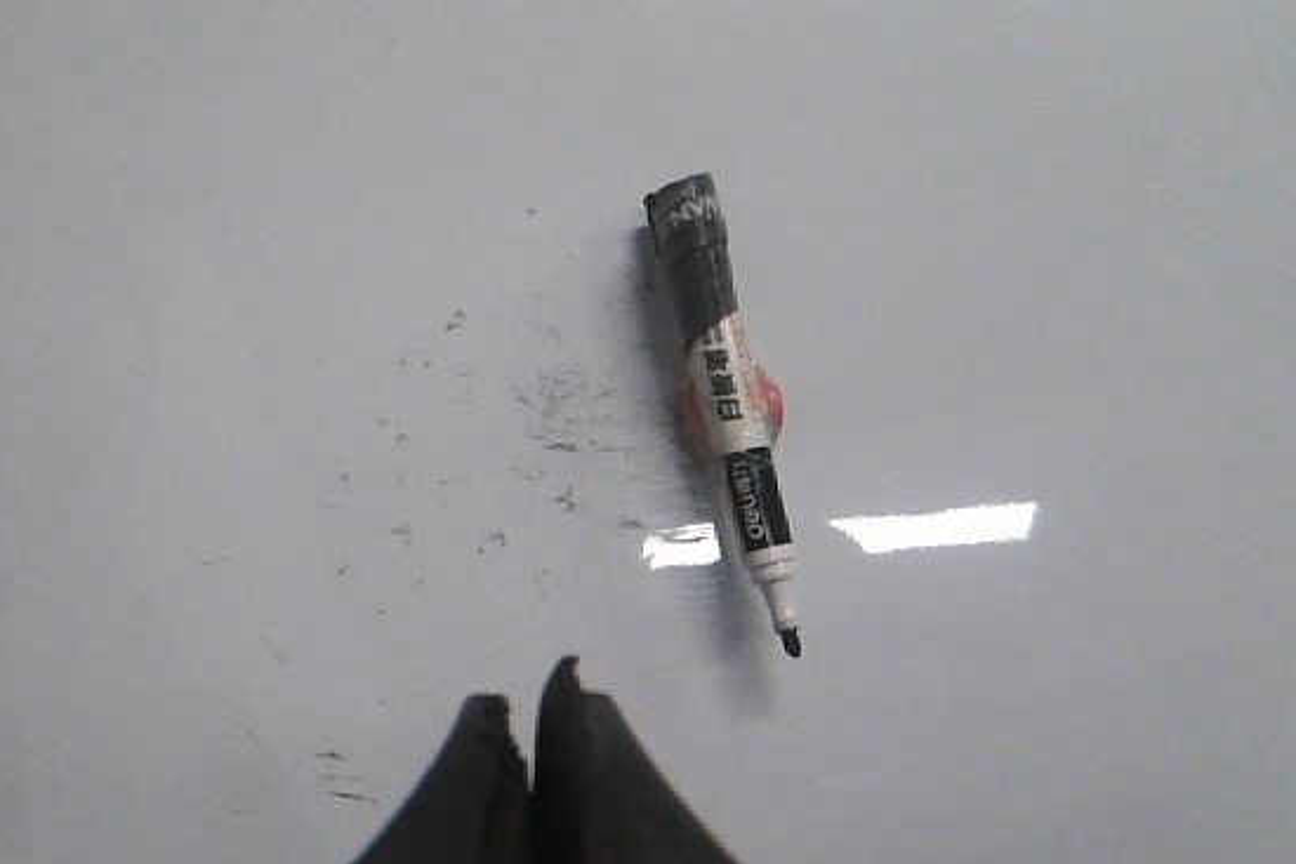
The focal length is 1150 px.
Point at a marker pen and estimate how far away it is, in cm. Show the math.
Pixel: (734, 406)
Endpoints: (664, 190), (798, 626)
Apparent span = √((798 - 664)² + (626 - 190)²) = 456 px
Actual span ≈ 13.1 cm
Depth = focal length · actual span / apparent span = 1150 · 13.1 / 456 = 33.0 cm
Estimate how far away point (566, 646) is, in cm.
34.5
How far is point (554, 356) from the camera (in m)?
0.354
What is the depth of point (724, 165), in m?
0.358
